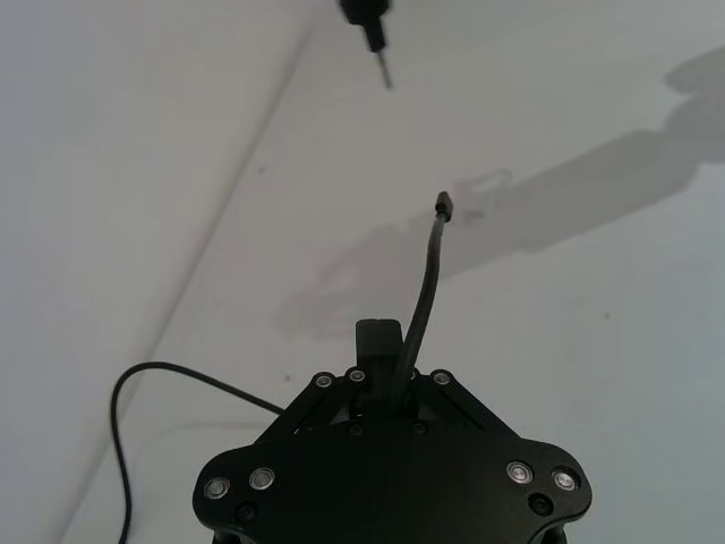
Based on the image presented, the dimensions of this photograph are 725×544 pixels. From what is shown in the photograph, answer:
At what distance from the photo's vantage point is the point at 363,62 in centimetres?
61.1

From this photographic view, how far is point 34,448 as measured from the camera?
34.5 cm

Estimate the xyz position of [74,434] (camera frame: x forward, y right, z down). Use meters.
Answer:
(0.372, -0.242, 0.136)

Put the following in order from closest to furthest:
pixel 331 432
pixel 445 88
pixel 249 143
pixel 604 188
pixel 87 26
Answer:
pixel 331 432, pixel 604 188, pixel 87 26, pixel 445 88, pixel 249 143

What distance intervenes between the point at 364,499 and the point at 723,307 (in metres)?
0.254

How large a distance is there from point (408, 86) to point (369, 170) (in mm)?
148

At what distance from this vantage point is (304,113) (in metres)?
0.588

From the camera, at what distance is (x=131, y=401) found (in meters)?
0.398

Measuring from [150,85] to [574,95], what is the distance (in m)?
0.424

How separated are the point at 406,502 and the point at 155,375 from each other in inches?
14.38

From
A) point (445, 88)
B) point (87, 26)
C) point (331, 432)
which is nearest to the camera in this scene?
point (331, 432)

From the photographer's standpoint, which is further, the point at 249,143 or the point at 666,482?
the point at 249,143

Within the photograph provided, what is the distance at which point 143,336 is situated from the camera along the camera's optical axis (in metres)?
0.445

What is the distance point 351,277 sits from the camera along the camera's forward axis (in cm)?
36.6

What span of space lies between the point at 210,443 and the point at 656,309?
302 mm

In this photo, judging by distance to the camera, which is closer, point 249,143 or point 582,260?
point 582,260

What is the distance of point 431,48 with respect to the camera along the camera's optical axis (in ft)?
1.852

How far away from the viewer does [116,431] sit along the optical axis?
0.389 meters

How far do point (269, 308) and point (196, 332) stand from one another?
81 millimetres

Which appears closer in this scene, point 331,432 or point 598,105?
point 331,432

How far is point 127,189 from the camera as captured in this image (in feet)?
1.440

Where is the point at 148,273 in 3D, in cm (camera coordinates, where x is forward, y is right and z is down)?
(45.5, -21.8, 0.0)

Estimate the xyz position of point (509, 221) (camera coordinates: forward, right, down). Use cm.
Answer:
(34.1, 11.3, -4.0)
